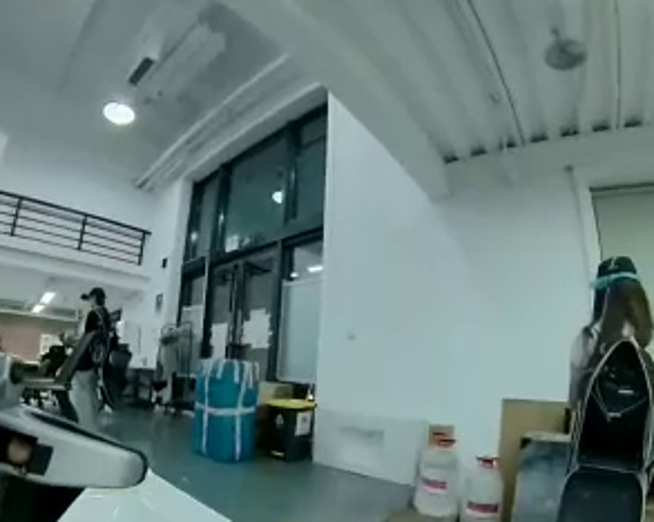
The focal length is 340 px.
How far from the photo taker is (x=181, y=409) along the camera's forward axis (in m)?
4.866

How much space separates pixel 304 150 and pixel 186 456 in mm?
4309

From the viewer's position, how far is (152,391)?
505.0 centimetres

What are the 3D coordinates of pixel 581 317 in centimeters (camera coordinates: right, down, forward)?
(178.0, 29.1, 211.1)

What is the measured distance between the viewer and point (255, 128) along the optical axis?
5.353 m

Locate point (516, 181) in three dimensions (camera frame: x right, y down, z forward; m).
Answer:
(1.508, -0.684, 2.669)

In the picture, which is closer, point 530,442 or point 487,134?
point 530,442

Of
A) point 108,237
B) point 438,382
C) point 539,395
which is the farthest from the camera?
point 108,237

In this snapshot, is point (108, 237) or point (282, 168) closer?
point (282, 168)

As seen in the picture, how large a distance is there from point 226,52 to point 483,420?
5.630 metres

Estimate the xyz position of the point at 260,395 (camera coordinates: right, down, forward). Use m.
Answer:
(-0.665, 1.341, 3.144)

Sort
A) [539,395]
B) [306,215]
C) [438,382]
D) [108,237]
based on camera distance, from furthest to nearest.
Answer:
[108,237], [306,215], [438,382], [539,395]

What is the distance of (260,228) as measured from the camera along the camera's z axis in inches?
201.25

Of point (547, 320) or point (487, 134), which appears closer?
point (547, 320)

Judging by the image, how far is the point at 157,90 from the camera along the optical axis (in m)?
5.204

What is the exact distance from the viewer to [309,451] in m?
2.825

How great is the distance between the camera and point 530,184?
2.601 metres

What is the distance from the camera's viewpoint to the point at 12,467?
0.411 feet

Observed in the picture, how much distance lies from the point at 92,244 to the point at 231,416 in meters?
5.346

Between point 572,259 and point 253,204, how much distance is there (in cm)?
436.2

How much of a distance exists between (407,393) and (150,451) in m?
2.378

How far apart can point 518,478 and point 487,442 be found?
64.2 centimetres

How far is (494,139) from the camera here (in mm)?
2636
